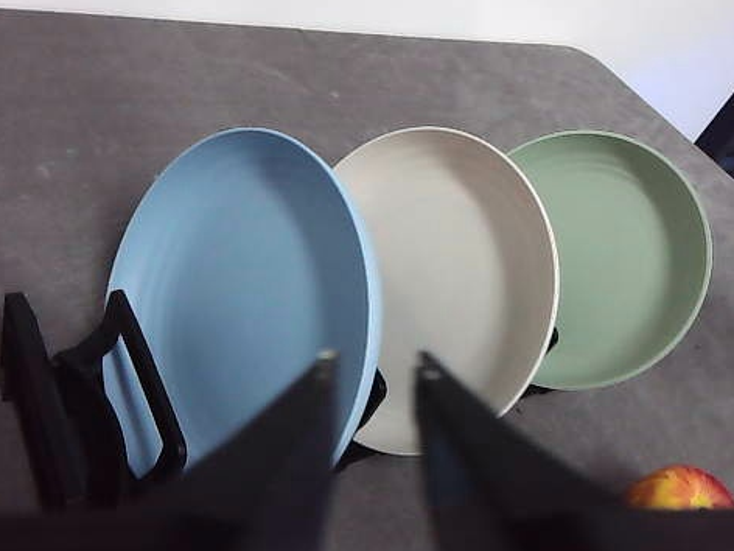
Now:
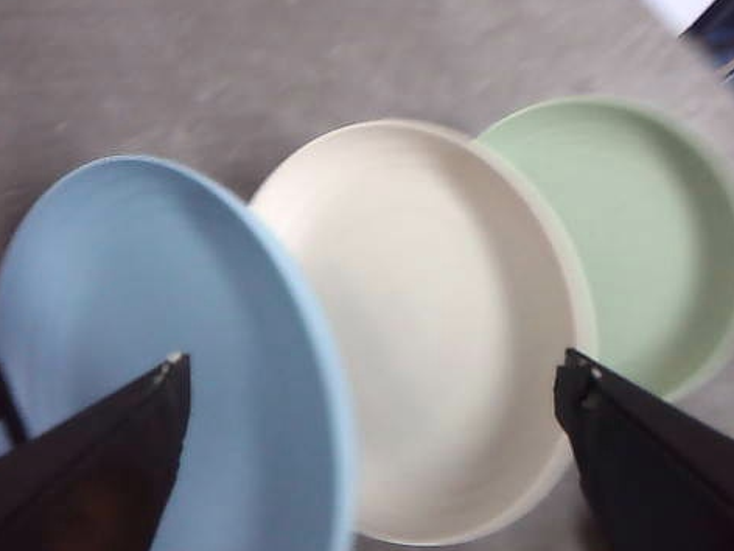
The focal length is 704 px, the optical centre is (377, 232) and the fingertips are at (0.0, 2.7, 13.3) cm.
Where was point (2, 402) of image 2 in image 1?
[124, 321]
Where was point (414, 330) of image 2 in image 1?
[432, 298]
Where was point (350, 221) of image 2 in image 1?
[385, 217]
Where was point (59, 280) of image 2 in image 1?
[168, 243]
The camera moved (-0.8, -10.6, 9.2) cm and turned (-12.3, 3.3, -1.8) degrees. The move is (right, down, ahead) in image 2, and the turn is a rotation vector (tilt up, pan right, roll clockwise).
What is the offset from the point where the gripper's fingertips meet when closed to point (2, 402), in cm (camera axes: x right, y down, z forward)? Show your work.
In image 1: (124, 321)
Lens distortion: small
With the camera's turn undone = (124, 321) rotated by (12.3, -3.3, 1.8) degrees = (78, 161)
Parallax in y = 161 − 402 = -241 px
Pixels from centre = 161 − 232 = -71 px
Depth = (focal length × move down − pixels from centre × move ahead) ÷ parallax = (704 × (-10.6) − (-71) × 9.2) ÷ (-241) = (-7462.4 − (-653.2)) ÷ (-241) = -6809.2 ÷ (-241) = 28.3 cm
Right of the camera ≈ -14.9 cm
Down from the camera ≈ 6.8 cm
From the fingertips = (right, down, depth) − fingertips = (-14.9, 6.8, 28.3) − (0.0, 2.7, 13.3) = (-14.9, 4.1, 15.0) cm
If I closed now, would that point be between the fingertips? no
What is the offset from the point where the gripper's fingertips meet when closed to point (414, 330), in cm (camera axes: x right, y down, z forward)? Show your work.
In image 1: (432, 298)
Lens distortion: small
With the camera's turn undone = (432, 298) rotated by (12.3, -3.3, 1.8) degrees = (392, 147)
Parallax in y = 147 − 330 = -183 px
Pixels from centre = 147 − 232 = -85 px
Depth = (focal length × move down − pixels from centre × move ahead) ÷ parallax = (704 × (-10.6) − (-85) × 9.2) ÷ (-183) = (-7462.4 − (-782)) ÷ (-183) = -6680.4 ÷ (-183) = 36.5 cm
Right of the camera = (x − centre x) × depth ÷ focal length = (414 − 377) × 36.5 ÷ 704 = 1.9 cm
Down from the camera = (y − centre y) × depth ÷ focal length = (330 − 232) × 36.5 ÷ 704 = 5.1 cm
From the fingertips = (right, down, depth) − fingertips = (1.9, 5.1, 36.5) − (0.0, 2.7, 13.3) = (1.9, 2.4, 23.2) cm
If I closed now, would that point be between the fingertips? no
